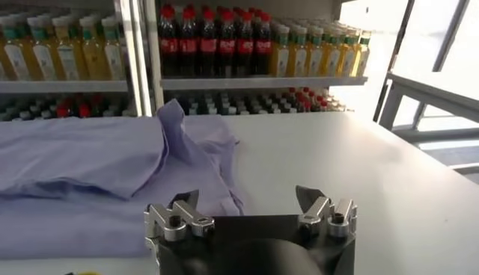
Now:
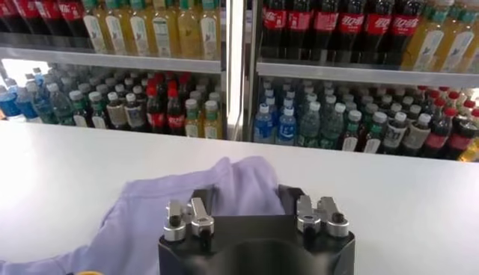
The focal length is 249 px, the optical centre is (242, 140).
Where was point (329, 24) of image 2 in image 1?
[211, 47]
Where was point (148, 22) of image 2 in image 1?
[53, 50]
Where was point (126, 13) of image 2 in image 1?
[27, 42]
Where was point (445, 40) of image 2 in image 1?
[291, 56]
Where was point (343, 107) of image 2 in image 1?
[235, 109]
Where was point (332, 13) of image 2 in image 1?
[211, 39]
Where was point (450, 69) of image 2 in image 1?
[299, 74]
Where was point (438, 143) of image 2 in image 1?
hidden
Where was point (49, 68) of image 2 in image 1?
out of view
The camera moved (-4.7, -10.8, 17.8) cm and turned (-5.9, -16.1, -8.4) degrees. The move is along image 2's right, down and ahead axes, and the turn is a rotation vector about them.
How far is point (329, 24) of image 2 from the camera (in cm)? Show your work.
In image 1: (211, 47)
Lens distortion: small
With the camera's turn undone = (211, 47) rotated by (5.9, 16.1, 8.4) degrees = (298, 17)
Parallax in x = 298 - 329 = -31 px
Pixels from centre = 298 - 242 = 56 px
Depth = (focal length * move right - pixels from centre * move ahead) / parallax = (249 * (-4.7) - 56 * 17.8) / (-31) = (-1170.3 - 996.8) / (-31) = -2167.1 / (-31) = 69.9 cm
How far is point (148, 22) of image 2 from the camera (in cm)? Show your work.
In image 1: (53, 50)
Lens distortion: small
With the camera's turn undone = (53, 50) rotated by (5.9, 16.1, 8.4) degrees = (155, 16)
Parallax in x = 155 - 148 = 7 px, too small to triangulate
Estimated depth ~ 74.1 cm
